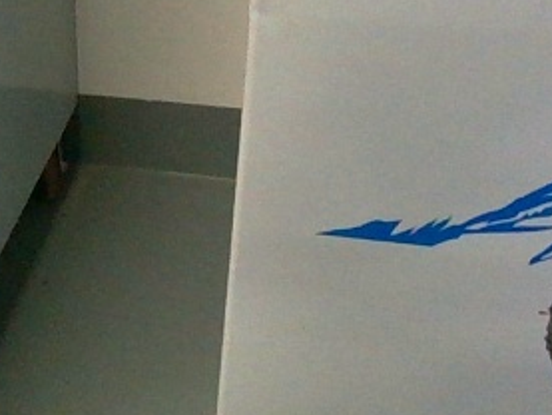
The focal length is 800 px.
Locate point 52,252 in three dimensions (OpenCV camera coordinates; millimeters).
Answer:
(-249, 51, 871)

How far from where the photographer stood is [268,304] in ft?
1.015

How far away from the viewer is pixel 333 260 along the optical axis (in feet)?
0.967

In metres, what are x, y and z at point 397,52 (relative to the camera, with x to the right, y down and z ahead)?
(0.036, -0.047, 0.245)

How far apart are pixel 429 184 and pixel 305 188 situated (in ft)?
0.133

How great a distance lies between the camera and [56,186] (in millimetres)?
935

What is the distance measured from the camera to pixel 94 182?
988 millimetres

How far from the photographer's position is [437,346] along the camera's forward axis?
0.319m

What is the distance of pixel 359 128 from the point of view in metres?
0.262

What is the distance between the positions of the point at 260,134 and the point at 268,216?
0.035 m

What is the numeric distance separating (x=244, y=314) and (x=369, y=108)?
0.100 meters

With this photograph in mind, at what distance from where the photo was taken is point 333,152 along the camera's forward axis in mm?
267

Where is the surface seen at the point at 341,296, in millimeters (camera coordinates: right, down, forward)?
(24, 33, 306)

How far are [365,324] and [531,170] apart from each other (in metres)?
0.086

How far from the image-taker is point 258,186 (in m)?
0.277

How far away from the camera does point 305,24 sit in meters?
0.240

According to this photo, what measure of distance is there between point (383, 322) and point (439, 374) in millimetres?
35

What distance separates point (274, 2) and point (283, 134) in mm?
46
